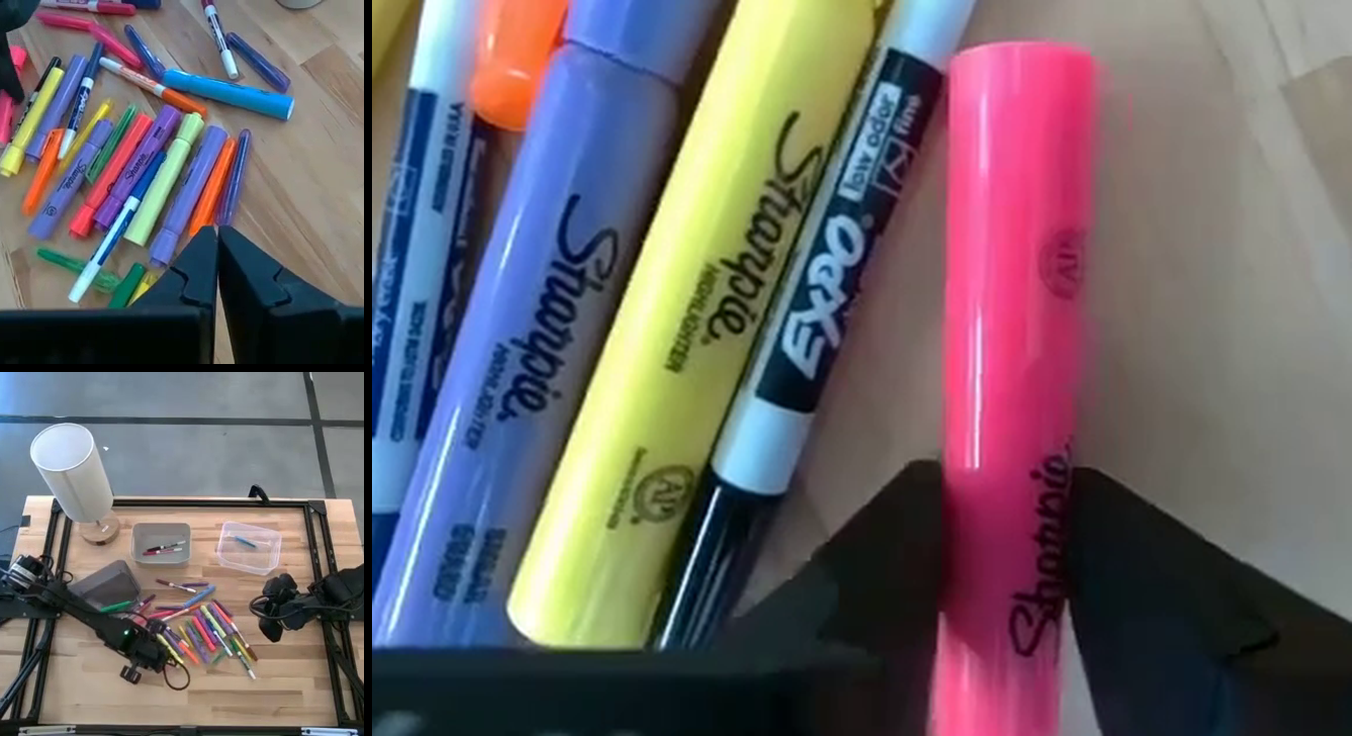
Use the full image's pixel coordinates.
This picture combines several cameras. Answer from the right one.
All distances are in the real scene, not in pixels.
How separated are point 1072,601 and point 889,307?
0.045 metres

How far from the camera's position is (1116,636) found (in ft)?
0.260

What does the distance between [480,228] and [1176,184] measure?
0.092 meters

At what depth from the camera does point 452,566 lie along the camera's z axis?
0.096 meters

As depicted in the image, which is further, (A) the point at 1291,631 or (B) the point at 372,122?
(B) the point at 372,122

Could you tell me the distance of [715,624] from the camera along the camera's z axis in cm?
10.0

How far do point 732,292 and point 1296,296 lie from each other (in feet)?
0.229

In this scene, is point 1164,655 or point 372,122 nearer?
point 1164,655

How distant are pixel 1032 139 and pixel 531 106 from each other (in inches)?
2.38

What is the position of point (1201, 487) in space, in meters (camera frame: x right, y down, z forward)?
(0.044, 0.016, 0.094)

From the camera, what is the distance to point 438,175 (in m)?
0.097

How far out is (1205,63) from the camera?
0.089 metres

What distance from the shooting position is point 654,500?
95 millimetres

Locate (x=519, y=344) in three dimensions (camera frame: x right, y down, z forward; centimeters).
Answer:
(-4.0, -0.3, 9.3)

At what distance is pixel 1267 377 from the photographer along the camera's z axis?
9.1cm

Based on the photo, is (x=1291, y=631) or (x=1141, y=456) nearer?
(x=1291, y=631)

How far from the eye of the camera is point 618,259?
9.5cm

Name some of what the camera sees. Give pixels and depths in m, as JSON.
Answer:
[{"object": "pink Sharpie highlighter", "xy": [1009, 344], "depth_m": 0.083}]
